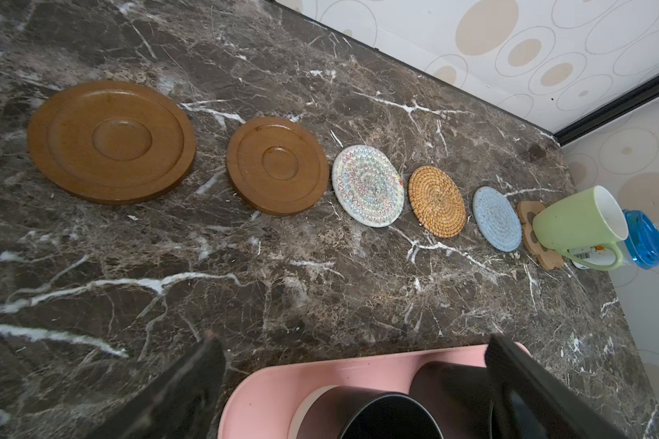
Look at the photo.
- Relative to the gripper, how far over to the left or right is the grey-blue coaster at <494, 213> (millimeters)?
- 238 millimetres right
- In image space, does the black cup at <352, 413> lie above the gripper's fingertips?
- nope
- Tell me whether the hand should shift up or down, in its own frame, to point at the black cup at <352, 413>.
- down
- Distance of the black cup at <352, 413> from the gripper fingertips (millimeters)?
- 84 millimetres
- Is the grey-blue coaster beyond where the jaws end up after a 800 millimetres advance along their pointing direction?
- nope
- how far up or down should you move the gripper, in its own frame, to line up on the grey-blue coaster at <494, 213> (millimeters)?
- 128 millimetres down
